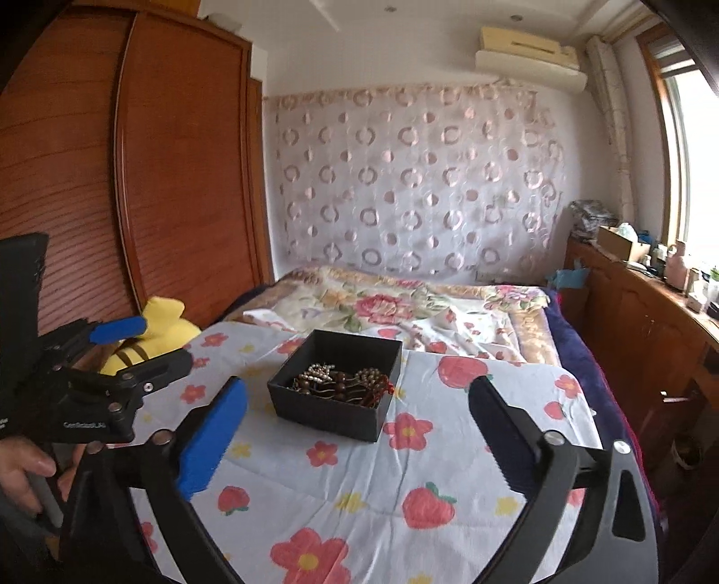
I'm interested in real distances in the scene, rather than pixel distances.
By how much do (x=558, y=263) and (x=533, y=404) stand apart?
203.8cm

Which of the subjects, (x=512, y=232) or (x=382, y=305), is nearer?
(x=382, y=305)

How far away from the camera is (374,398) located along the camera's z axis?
30.8 cm

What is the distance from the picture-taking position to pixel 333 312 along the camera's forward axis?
115.2 cm

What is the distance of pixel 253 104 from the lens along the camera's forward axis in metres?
1.705

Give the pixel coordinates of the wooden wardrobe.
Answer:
[134, 179]

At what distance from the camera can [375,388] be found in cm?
31.7

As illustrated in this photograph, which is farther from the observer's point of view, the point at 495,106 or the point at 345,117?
the point at 345,117

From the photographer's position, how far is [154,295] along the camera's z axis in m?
0.791

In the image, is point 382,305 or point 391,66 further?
point 391,66

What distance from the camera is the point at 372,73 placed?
5.221ft

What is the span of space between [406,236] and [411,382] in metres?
1.835

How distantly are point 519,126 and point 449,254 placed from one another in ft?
3.858

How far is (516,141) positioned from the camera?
1510mm

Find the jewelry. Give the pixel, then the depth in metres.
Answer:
(343, 383), 0.326 metres

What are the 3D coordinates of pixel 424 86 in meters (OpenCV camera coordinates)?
(0.488, -1.599, 1.541)

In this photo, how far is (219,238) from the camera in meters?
1.112

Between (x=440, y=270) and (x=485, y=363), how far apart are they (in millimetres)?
1808

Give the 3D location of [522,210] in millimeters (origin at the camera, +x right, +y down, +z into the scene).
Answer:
(1209, -681, 1702)
